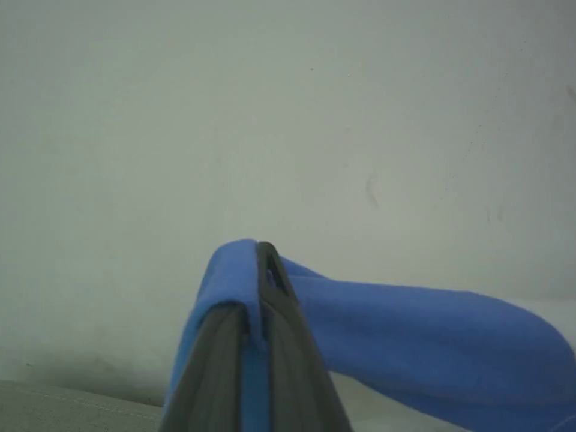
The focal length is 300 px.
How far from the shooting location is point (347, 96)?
0.22m

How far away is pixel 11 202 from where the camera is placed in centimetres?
26.9

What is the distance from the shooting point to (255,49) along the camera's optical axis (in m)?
0.21

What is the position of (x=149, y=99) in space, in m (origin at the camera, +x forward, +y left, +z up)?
(0.211, 0.104, 0.087)

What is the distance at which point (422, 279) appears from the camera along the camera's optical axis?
0.26m

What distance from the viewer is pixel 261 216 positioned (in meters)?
0.25

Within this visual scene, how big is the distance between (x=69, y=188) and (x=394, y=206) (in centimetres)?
28.2

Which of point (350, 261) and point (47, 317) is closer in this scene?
point (350, 261)

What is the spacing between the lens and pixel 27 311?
0.35m

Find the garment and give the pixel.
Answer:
(422, 342)

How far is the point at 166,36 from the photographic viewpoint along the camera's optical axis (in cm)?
19.2

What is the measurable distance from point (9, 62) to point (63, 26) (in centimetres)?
6.3

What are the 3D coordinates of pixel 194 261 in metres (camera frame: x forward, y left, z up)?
(0.277, 0.089, -0.043)

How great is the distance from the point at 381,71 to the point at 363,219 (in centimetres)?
12.2

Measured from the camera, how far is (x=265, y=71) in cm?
20.8

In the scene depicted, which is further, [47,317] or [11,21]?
[47,317]

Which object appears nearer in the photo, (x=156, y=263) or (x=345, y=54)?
(x=345, y=54)

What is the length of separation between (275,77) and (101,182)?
17.5 cm
